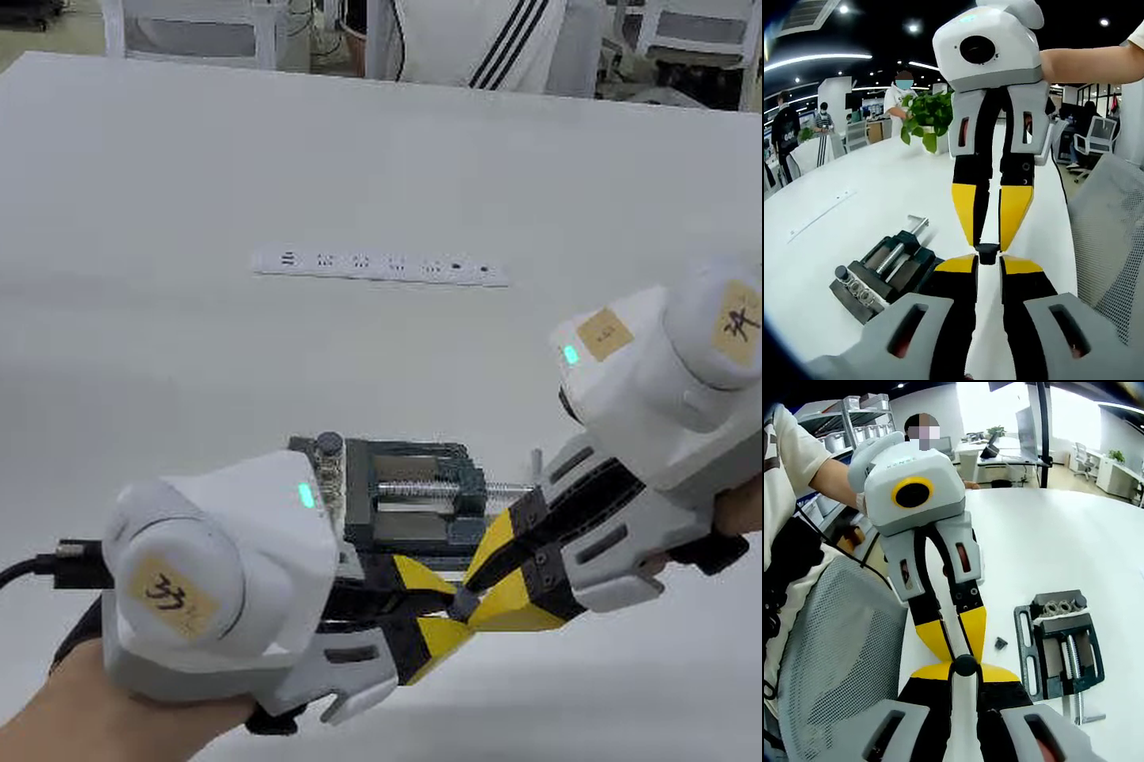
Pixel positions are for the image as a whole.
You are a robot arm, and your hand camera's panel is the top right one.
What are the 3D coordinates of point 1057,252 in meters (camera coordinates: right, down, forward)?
(0.165, 0.106, 0.223)

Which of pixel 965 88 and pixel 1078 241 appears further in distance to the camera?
pixel 1078 241

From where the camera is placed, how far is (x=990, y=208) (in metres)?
0.359

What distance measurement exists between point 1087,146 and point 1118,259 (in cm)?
215.7

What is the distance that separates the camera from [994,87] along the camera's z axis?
114 mm

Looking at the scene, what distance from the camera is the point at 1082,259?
20.1cm

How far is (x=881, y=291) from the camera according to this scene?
0.497 ft

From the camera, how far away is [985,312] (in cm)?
16.0

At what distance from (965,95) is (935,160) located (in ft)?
1.825

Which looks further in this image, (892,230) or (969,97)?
(892,230)

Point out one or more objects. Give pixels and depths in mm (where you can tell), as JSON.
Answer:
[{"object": "dark rubber stopper", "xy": [987, 253], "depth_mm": 111}, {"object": "grey mesh chair", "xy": [1138, 238]}]

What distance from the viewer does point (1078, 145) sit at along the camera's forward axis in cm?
183.4

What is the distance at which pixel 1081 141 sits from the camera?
1.754 meters

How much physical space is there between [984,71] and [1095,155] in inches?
98.85

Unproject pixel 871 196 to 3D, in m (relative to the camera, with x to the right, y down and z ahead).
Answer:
(-0.238, 0.020, 0.436)

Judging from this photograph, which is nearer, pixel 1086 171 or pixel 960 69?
pixel 960 69

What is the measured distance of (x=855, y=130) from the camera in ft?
8.477

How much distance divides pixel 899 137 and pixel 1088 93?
5.209 m
